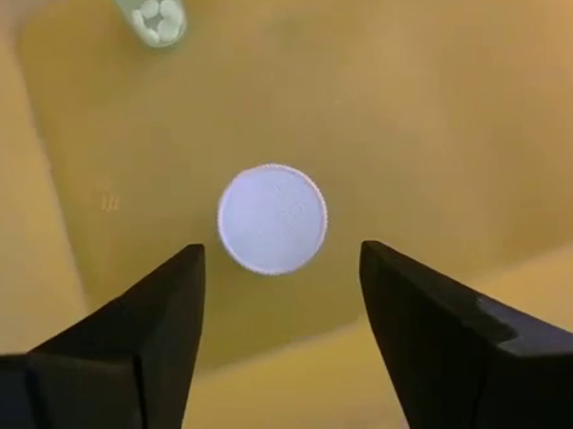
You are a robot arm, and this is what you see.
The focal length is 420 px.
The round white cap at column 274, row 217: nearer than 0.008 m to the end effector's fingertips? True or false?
False.
